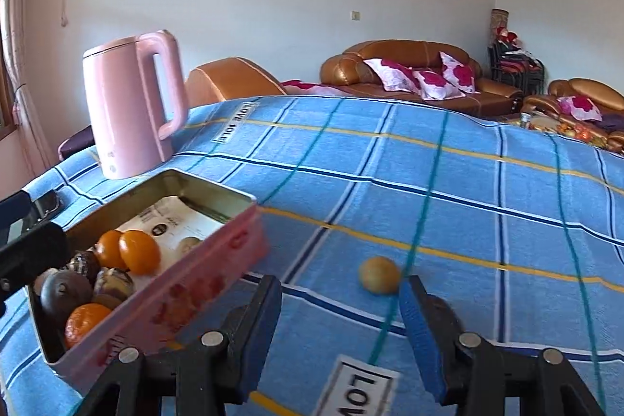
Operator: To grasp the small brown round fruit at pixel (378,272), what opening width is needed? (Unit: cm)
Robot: 3 centimetres
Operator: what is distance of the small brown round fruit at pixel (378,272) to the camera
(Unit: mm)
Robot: 192 millimetres or so.
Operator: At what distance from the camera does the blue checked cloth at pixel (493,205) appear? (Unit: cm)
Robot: I'd estimate 27 centimetres.
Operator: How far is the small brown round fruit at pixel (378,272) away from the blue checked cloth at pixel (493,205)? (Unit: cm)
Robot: It comes to 16 centimetres.
